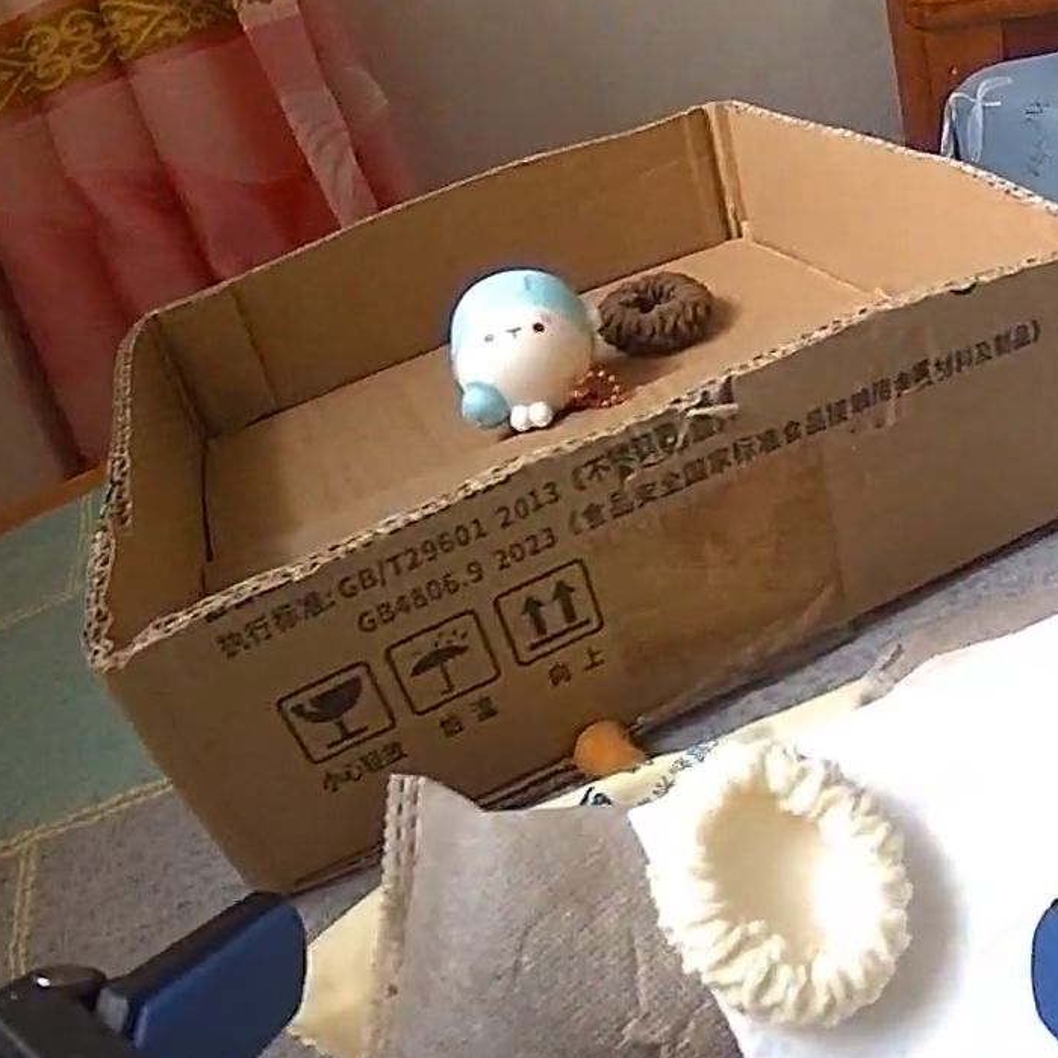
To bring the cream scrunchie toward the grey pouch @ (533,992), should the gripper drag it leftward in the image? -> yes
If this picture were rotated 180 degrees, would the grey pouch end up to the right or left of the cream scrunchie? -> right
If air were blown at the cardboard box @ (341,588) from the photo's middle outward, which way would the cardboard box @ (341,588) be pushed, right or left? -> left
